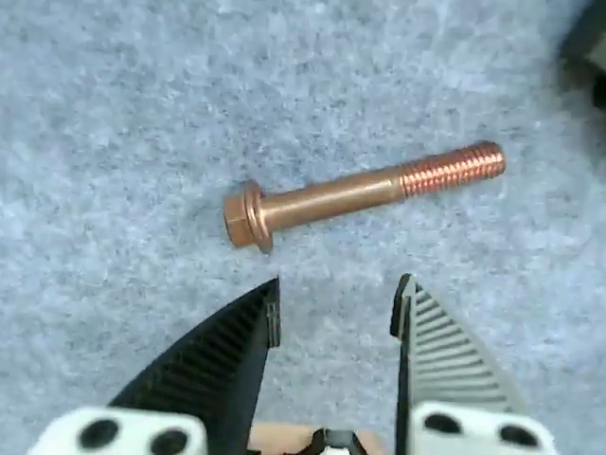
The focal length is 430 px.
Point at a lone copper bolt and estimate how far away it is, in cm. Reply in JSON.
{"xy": [365, 192], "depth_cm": 11.4}
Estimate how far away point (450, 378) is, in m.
0.086
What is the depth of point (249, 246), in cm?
13.1
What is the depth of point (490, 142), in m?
0.110
